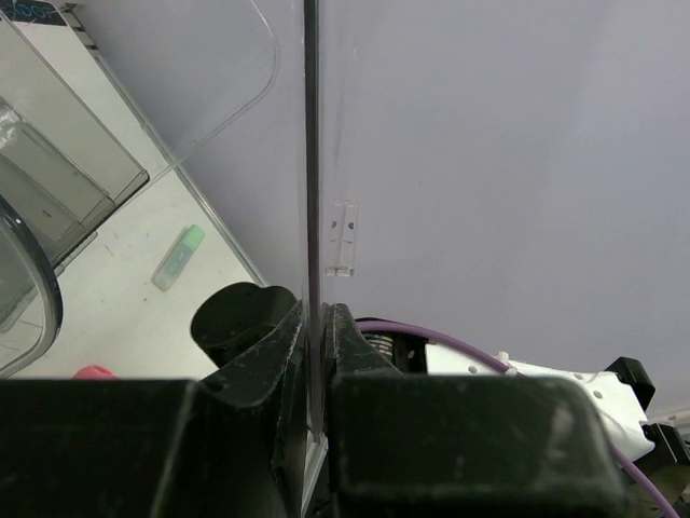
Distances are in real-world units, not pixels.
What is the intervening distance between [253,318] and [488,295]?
499mm

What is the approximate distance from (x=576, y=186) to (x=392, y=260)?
282 millimetres

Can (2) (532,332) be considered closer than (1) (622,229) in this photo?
No

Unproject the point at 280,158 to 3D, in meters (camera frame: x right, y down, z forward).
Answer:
(-0.087, -0.163, 0.658)

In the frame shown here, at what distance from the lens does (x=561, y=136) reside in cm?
55.4

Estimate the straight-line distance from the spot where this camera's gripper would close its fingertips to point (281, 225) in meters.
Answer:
0.571

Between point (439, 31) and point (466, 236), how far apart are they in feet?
0.933

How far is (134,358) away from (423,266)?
43.5 cm

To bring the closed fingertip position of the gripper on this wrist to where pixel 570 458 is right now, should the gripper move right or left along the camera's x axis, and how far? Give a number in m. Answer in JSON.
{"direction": "right", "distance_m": 0.022}

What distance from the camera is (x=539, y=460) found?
30 millimetres

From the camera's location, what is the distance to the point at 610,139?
1.784 ft

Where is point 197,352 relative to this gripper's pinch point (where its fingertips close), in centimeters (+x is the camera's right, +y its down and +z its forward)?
(-16.9, 9.5, 38.0)

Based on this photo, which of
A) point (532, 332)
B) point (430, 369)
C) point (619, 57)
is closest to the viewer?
point (430, 369)

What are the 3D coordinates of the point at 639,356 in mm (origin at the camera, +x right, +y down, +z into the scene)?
(481, 148, 665)

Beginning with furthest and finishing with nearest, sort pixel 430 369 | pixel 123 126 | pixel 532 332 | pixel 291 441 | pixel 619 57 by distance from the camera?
pixel 532 332
pixel 123 126
pixel 619 57
pixel 430 369
pixel 291 441

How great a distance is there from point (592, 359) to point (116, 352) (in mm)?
696

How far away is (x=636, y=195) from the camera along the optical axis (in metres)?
0.566

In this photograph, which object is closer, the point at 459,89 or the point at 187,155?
the point at 459,89

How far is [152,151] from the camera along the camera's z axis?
0.613 meters

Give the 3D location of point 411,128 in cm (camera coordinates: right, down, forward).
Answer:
(10.5, -18.8, 59.3)

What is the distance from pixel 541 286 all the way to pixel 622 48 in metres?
0.330

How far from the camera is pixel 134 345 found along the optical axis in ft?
1.512

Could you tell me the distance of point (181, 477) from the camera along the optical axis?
1.43 inches

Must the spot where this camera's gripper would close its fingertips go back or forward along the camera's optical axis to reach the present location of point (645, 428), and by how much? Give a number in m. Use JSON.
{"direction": "forward", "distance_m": 0.171}

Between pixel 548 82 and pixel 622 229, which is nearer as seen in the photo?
pixel 548 82

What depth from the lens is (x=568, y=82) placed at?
0.526 m

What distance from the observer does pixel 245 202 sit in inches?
27.78
